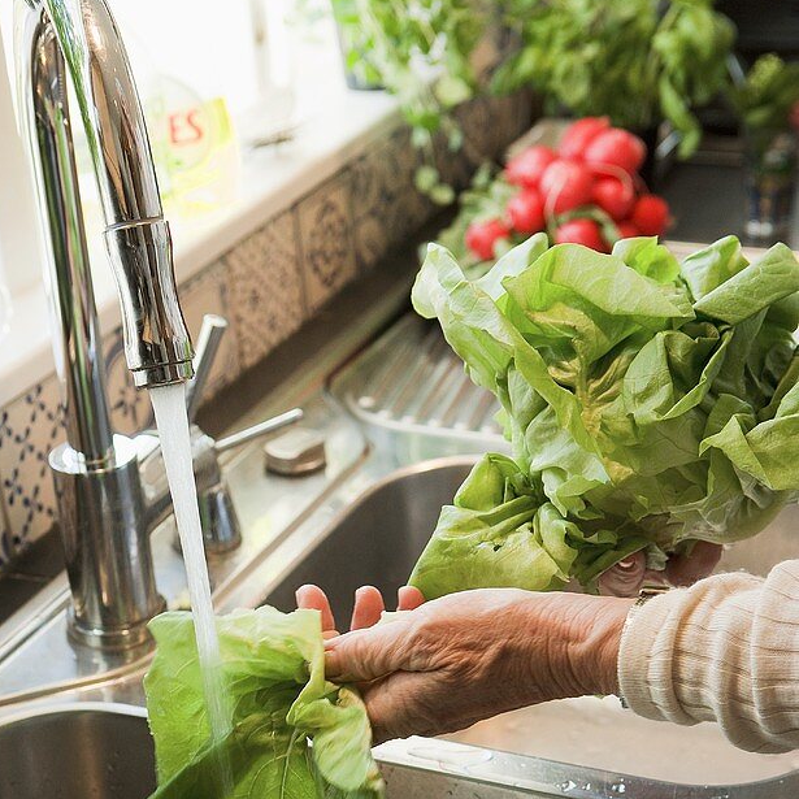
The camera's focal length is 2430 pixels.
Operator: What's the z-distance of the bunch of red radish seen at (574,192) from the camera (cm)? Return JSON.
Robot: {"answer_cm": 158.8}
